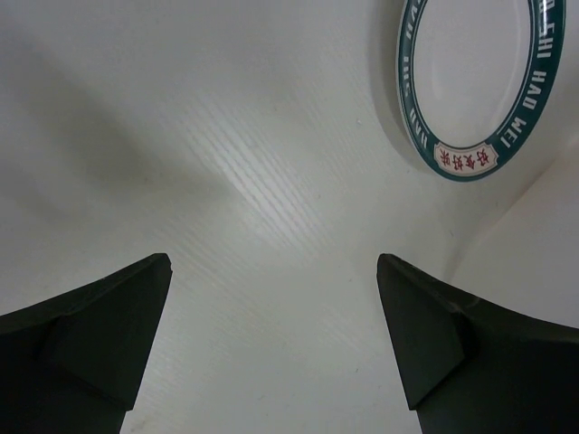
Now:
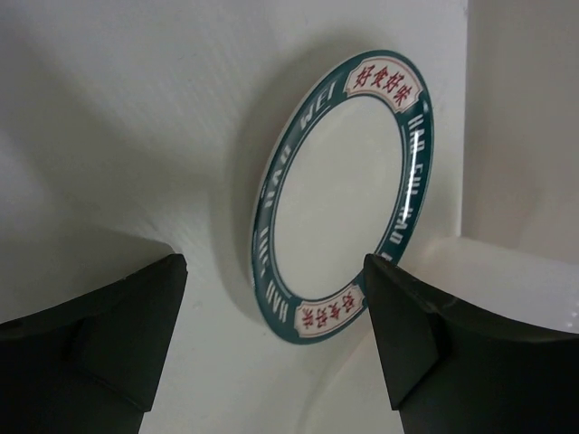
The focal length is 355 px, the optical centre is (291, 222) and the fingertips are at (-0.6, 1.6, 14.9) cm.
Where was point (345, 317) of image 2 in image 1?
[480, 169]
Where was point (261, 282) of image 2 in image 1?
[406, 101]
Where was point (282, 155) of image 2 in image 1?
out of view
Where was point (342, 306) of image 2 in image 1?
[477, 159]
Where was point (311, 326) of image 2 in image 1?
[449, 166]
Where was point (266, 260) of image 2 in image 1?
[408, 87]
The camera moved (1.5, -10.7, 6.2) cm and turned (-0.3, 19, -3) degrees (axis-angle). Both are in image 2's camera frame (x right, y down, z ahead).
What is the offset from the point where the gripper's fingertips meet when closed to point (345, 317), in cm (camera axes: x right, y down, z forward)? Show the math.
In image 1: (480, 169)
Lens distortion: small
Corrected for the turn = (480, 169) rotated by (0.3, -19, 3) degrees = (350, 179)
Parallax in y = 179 - 317 = -138 px
Pixels from centre = 179 - 222 = -43 px
Depth = (focal length × move down - pixels from centre × move ahead) / parallax = (355 × (-10.7) - (-43) × 6.2) / (-138) = (-3798.5 - (-266.6)) / (-138) = -3531.9 / (-138) = 25.6 cm
Right of the camera = (x - centre x) × depth / focal length = (345 - 291) × 25.6 / 355 = 3.9 cm
Down from the camera = (y - centre y) × depth / focal length = (317 - 222) × 25.6 / 355 = 6.9 cm
From the fingertips = (right, down, depth) - fingertips = (3.9, 6.9, 25.6) - (-0.6, 1.6, 14.9) = (4.5, 5.3, 10.7) cm
Between the fingers? no
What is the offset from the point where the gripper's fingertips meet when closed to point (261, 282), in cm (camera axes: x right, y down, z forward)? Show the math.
In image 1: (406, 101)
Lens distortion: small
Corrected for the turn = (406, 101) rotated by (0.3, -19, 3) degrees = (290, 108)
Parallax in y = 108 - 282 = -174 px
Pixels from centre = 108 - 222 = -114 px
Depth = (focal length × move down - pixels from centre × move ahead) / parallax = (355 × (-10.7) - (-114) × 6.2) / (-174) = (-3798.5 - (-706.8)) / (-174) = -3091.7 / (-174) = 17.8 cm
Right of the camera = (x - centre x) × depth / focal length = (261 - 291) × 17.8 / 355 = -1.5 cm
Down from the camera = (y - centre y) × depth / focal length = (282 - 222) × 17.8 / 355 = 3.0 cm
From the fingertips = (right, down, depth) - fingertips = (-1.5, 3.0, 17.8) - (-0.6, 1.6, 14.9) = (-0.9, 1.4, 2.9) cm
Between the fingers? no
